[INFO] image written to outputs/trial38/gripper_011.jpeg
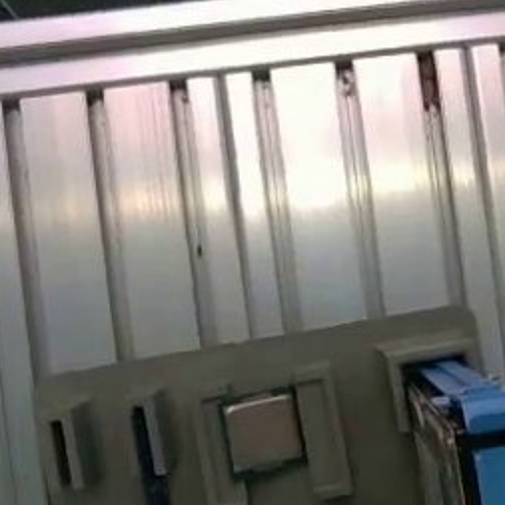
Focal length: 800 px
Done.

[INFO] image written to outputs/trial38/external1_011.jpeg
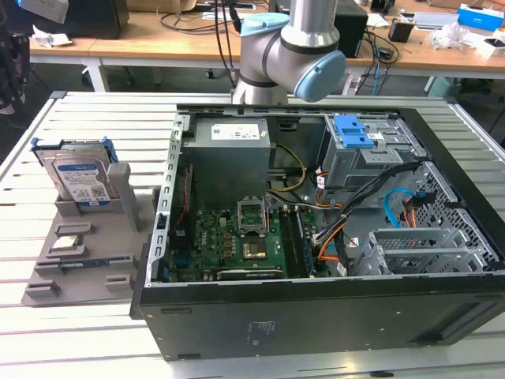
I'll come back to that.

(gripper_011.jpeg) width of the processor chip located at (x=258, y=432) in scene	3 cm
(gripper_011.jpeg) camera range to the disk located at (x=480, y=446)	22 cm
